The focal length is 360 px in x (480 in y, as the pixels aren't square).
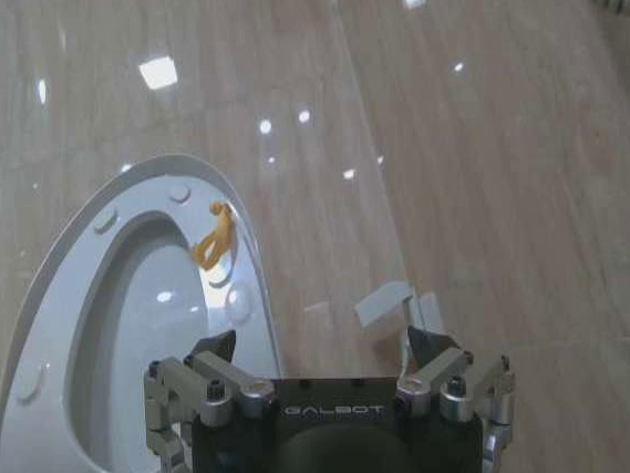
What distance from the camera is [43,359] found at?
528 mm

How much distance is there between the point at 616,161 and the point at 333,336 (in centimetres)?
50.9

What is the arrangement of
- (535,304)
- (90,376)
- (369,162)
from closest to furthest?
1. (535,304)
2. (90,376)
3. (369,162)

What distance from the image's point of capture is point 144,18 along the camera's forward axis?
0.939 m

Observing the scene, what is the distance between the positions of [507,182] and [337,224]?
1.317 feet

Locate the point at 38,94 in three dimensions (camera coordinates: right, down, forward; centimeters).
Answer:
(-68.4, -26.2, 86.7)

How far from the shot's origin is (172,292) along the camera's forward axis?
1.944 feet

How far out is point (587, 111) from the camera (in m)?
0.287

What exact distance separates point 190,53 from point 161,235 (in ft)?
1.442

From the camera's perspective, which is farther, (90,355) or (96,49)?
(96,49)

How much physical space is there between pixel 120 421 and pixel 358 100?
2.211 ft

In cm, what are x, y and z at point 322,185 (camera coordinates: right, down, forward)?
(1.6, -8.3, 78.7)

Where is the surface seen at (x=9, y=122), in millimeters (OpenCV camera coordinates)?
(-730, -204, 838)

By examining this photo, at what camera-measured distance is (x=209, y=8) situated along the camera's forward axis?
3.117 feet

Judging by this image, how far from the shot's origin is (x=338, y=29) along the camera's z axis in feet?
2.977

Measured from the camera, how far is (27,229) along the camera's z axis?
0.761 metres

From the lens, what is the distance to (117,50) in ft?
2.983

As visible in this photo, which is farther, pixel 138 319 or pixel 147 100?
pixel 147 100

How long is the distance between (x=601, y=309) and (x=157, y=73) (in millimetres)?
933

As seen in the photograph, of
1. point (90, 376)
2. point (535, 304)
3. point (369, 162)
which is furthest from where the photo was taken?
point (369, 162)

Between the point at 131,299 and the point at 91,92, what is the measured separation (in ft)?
1.612

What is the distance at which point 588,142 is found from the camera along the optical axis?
0.292 m

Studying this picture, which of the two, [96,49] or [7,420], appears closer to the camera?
[7,420]
